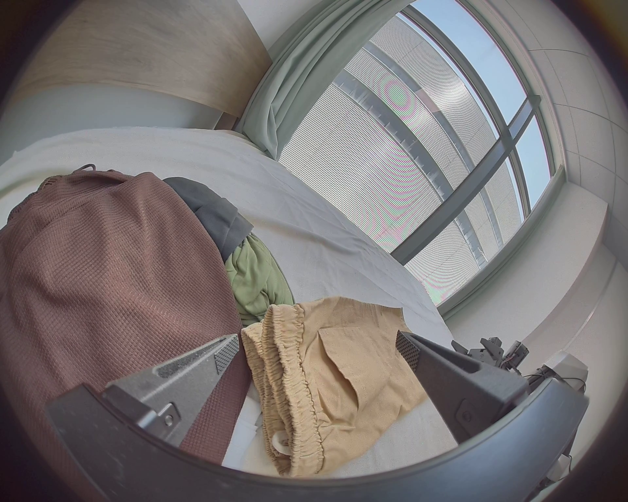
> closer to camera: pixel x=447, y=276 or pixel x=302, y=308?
pixel x=302, y=308
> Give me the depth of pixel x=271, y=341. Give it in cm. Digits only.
13.0
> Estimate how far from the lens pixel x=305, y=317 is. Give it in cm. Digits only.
15.3
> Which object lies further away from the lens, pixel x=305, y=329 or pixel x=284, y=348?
pixel x=305, y=329
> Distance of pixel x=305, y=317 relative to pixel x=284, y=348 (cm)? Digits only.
3.6
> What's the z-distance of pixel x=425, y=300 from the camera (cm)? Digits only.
99.8
